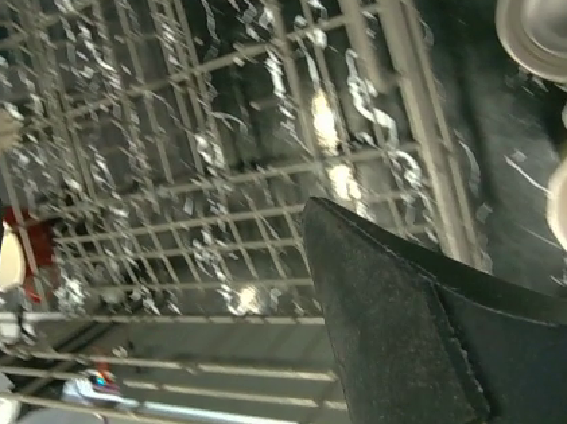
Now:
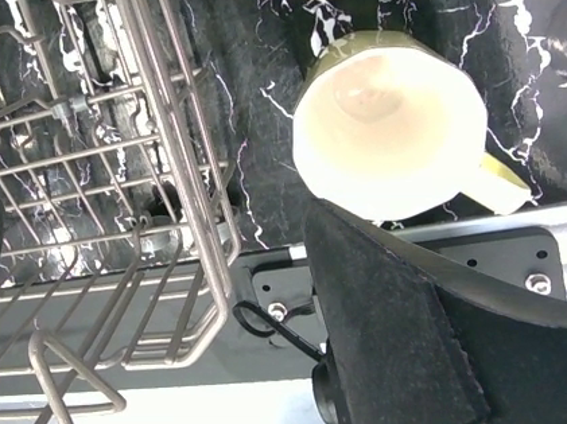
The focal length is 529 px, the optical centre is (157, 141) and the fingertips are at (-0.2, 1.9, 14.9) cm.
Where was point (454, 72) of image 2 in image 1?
out of view
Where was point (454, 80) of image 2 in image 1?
out of view
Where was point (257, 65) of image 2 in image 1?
[504, 136]
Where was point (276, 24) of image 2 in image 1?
[527, 102]
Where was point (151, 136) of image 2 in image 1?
[396, 193]
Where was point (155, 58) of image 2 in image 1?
[417, 128]
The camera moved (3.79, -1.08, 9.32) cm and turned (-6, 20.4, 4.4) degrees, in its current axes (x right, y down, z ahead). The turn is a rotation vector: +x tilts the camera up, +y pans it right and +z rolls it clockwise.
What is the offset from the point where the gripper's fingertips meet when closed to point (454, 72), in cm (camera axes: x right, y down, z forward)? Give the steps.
In image 1: out of view, so can't triangulate
Depth by eye: about 22.1 cm
Right of the camera = (x - centre x) * depth / focal length = (454 - 157) * 22.1 / 529 = 12.4 cm
Down from the camera = (y - centre y) * depth / focal length = (72 - 141) * 22.1 / 529 = -2.9 cm
Offset = (right, down, depth) - fingertips = (12.4, -2.9, 22.1) - (-0.2, 1.9, 14.9) = (12.6, -4.8, 7.2) cm
Is that point where the fingertips would close? no
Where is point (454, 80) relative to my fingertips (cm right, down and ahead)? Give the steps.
In image 1: out of view, so can't triangulate
Depth by eye: about 22.4 cm
Right of the camera = (x - centre x) * depth / focal length = (454 - 157) * 22.4 / 529 = 12.6 cm
Down from the camera = (y - centre y) * depth / focal length = (80 - 141) * 22.4 / 529 = -2.6 cm
Offset = (right, down, depth) - fingertips = (12.6, -2.6, 22.4) - (-0.2, 1.9, 14.9) = (12.8, -4.5, 7.5) cm
Is that point where the fingertips would close? no
